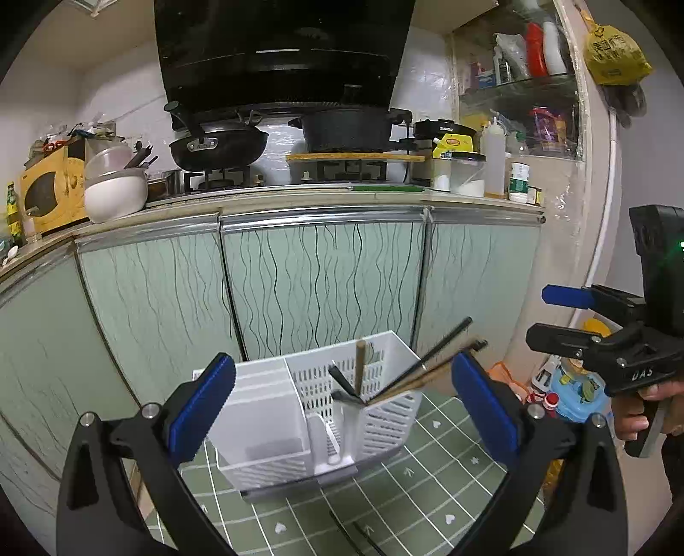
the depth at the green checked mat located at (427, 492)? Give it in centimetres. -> approx. 26.3 centimetres
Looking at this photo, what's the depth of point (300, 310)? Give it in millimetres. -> approx. 603 millimetres
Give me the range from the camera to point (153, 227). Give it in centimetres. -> approx. 45.5 centimetres
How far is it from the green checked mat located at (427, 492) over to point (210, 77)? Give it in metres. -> approx. 1.275 metres
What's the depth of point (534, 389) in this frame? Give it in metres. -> approx. 0.668 metres
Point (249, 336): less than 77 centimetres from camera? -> yes
